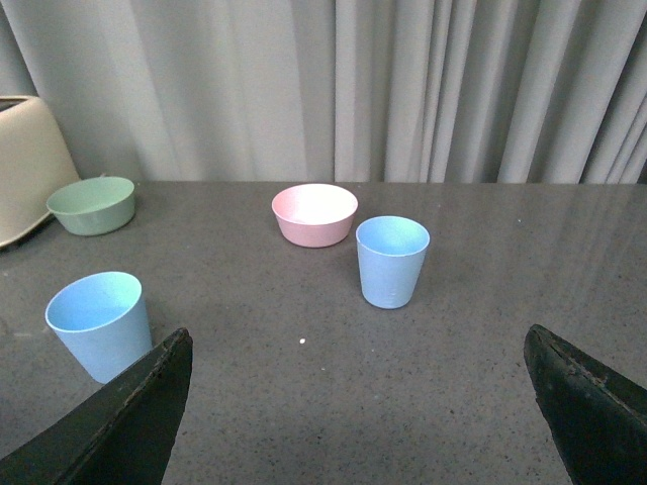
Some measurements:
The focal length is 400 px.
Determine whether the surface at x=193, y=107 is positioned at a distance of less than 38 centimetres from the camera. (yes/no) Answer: No.
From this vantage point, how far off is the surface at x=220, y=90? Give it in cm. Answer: 66.2 centimetres.
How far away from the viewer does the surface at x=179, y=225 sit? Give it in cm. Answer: 60.2 centimetres.
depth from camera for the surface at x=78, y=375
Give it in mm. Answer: 373 millimetres.
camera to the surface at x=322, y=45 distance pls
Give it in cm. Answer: 60.4 centimetres.
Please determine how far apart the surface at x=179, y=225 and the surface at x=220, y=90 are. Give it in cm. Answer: 23.9 centimetres.
